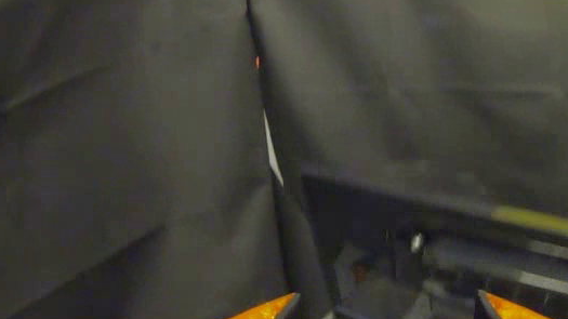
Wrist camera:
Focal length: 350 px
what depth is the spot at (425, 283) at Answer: The distance from the camera to the spot at (425, 283) is 9.0 inches.
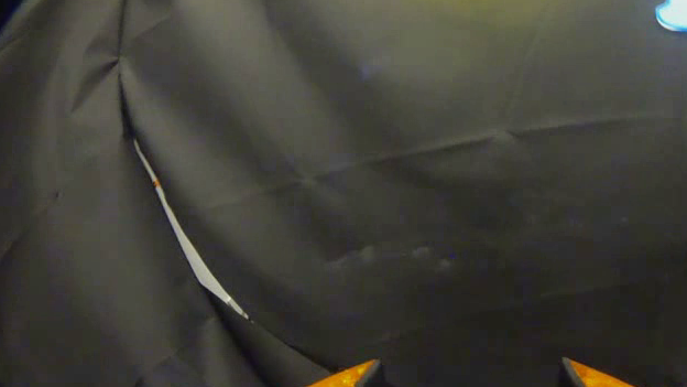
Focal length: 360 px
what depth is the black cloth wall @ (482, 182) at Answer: The distance from the camera to the black cloth wall @ (482, 182) is 21.5 inches.
